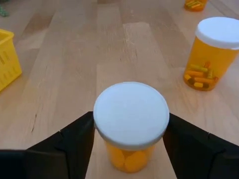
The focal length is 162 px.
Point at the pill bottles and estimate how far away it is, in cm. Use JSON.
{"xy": [131, 114], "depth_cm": 9.2}
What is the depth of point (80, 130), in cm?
7.6
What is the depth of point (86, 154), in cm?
8.6
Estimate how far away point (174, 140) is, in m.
0.085
